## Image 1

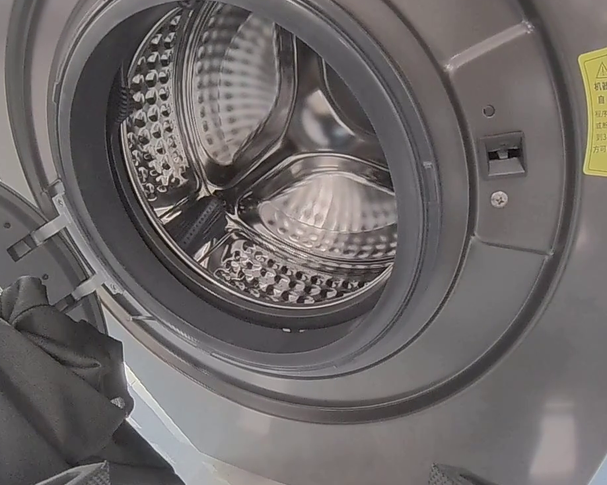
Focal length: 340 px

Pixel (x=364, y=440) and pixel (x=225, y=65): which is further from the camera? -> pixel (x=225, y=65)
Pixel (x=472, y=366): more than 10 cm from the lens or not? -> Yep
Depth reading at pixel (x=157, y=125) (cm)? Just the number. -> 51.1
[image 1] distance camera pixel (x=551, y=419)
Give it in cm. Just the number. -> 20.1
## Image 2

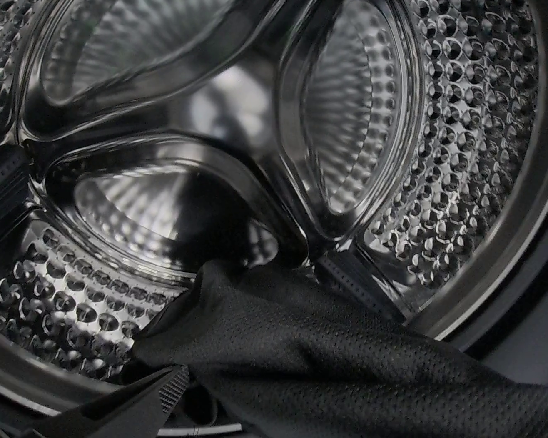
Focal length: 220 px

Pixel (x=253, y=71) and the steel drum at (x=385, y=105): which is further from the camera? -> steel drum at (x=385, y=105)
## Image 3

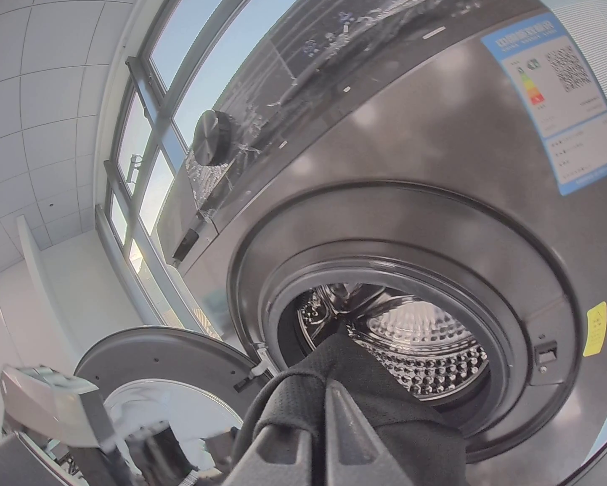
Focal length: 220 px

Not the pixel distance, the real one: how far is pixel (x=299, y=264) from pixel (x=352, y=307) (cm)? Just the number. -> 40.9
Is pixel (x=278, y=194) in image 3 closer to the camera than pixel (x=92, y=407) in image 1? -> Nope
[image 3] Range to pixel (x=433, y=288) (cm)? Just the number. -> 15.5
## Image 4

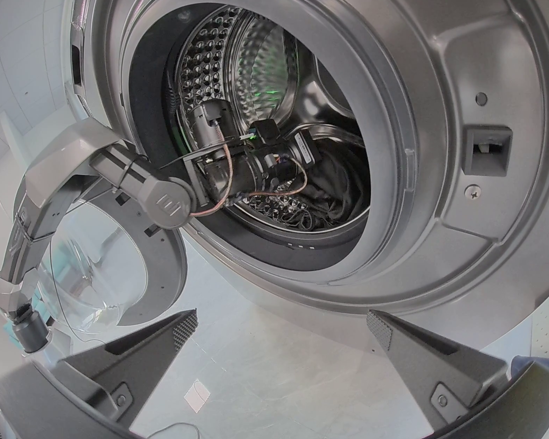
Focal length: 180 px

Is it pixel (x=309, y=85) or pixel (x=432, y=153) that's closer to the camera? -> pixel (x=432, y=153)
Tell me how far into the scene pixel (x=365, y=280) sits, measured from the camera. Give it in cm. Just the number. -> 15.5
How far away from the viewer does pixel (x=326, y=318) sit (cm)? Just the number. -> 27.1
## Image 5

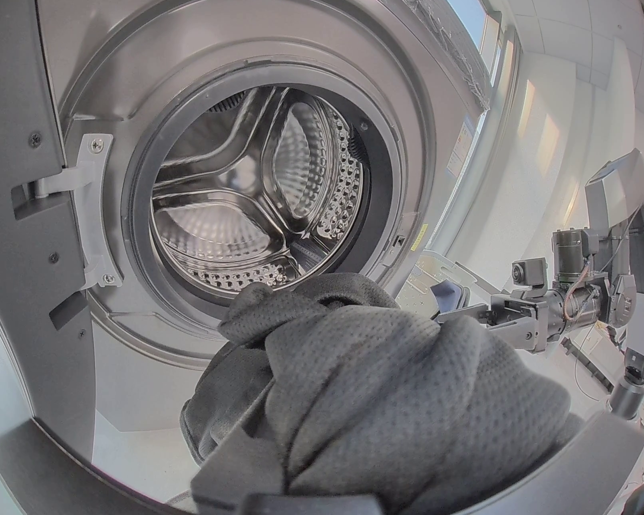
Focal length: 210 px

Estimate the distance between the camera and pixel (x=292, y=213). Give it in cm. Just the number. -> 55.0
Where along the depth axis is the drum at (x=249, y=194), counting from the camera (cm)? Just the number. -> 44.7
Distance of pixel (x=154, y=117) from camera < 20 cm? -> Yep
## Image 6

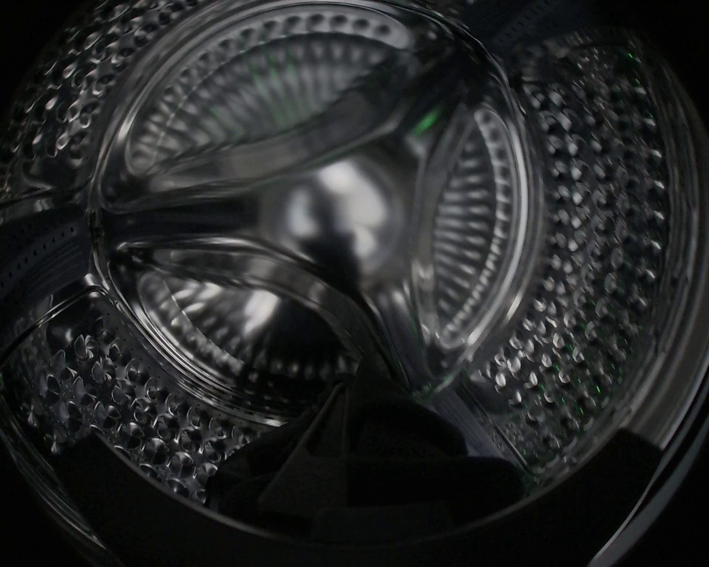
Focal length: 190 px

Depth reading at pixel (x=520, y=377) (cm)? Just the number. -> 17.0
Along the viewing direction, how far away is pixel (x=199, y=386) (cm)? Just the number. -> 16.3
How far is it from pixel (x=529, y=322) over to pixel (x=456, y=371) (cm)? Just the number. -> 12.0
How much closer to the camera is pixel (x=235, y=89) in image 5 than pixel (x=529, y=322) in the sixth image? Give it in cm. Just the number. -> 7.4
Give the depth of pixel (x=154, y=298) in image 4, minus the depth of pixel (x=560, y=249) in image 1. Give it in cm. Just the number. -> 20.0
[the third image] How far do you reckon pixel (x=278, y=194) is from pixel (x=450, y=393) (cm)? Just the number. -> 37.8
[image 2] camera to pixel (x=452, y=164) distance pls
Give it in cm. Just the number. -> 22.2
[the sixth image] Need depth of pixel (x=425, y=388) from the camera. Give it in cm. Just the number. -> 22.2
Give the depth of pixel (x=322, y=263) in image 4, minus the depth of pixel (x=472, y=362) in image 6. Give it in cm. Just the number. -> -3.2
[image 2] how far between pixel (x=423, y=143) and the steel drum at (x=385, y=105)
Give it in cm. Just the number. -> 8.1
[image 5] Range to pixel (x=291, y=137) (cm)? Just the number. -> 44.7
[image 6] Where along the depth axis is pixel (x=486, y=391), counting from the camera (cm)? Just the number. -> 19.6
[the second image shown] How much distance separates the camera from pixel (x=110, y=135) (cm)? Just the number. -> 19.2
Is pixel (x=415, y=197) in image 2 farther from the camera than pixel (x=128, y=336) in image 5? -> Yep
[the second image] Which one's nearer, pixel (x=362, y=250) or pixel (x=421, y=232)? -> pixel (x=421, y=232)
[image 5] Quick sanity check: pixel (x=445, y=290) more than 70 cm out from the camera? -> Nope
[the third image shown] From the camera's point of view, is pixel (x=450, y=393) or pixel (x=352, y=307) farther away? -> pixel (x=352, y=307)
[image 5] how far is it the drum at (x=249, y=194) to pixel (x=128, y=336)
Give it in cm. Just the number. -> 37.0
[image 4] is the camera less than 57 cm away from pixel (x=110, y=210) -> Yep
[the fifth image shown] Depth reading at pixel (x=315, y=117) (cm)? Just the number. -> 44.3
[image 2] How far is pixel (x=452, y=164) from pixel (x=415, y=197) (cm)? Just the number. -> 6.9
